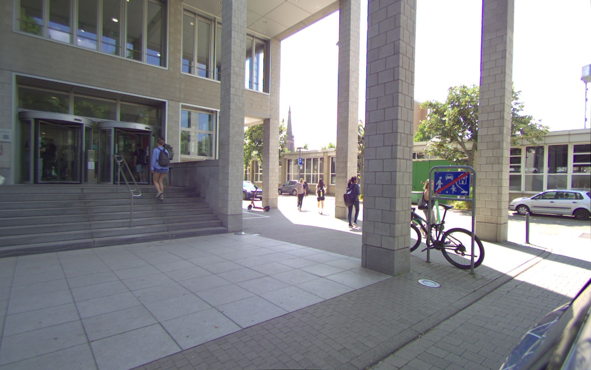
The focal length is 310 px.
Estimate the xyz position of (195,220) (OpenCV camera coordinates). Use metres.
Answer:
(-2.80, 1.09, 8.93)

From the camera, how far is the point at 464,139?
20188 mm

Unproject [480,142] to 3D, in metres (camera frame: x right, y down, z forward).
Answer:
(5.40, -1.07, 8.72)

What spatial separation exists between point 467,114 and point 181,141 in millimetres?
18084

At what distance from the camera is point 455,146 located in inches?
823

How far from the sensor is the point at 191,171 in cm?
1099

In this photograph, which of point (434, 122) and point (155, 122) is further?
point (434, 122)

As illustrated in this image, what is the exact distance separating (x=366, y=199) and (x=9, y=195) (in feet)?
27.2

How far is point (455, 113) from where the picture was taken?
19.4 meters

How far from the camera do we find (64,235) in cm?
667

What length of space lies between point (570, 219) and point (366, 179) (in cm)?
1665

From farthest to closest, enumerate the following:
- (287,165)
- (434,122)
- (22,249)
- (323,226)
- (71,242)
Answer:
(287,165), (434,122), (323,226), (71,242), (22,249)

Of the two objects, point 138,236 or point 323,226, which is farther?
point 323,226

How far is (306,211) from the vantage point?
15157 millimetres

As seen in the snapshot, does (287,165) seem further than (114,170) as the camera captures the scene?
Yes

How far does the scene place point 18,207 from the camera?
7.14m

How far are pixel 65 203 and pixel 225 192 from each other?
400 centimetres

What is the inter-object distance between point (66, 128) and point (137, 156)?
108 inches

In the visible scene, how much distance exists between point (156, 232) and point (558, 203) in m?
19.4

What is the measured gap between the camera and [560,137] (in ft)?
62.1

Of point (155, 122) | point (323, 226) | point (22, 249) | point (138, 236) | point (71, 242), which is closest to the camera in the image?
point (22, 249)

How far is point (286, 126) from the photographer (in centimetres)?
3696

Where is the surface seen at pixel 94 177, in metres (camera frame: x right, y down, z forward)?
(-7.61, -0.16, 11.77)
